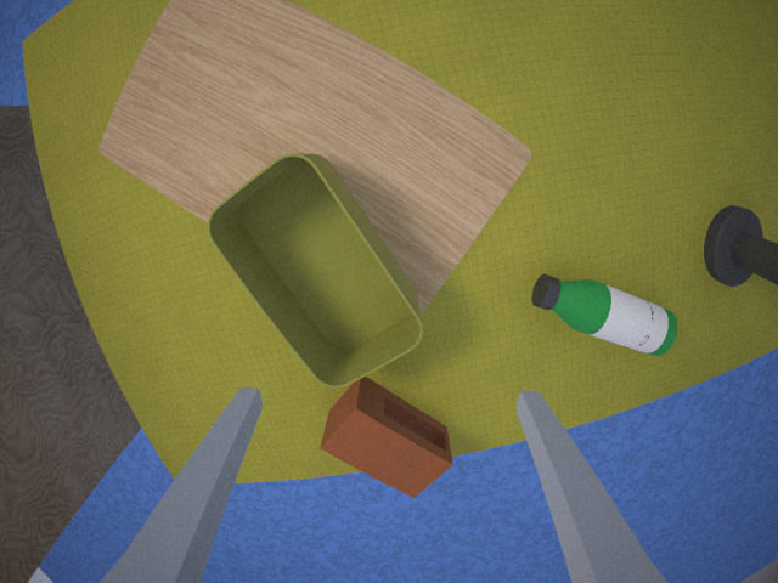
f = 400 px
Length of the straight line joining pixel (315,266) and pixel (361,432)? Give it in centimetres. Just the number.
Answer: 15.6
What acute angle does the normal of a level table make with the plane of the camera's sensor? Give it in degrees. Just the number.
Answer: 71
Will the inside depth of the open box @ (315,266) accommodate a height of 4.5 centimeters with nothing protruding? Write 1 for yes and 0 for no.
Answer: 1
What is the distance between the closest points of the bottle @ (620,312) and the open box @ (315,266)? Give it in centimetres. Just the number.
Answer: 10.2
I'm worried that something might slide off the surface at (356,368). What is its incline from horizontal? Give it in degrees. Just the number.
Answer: 90
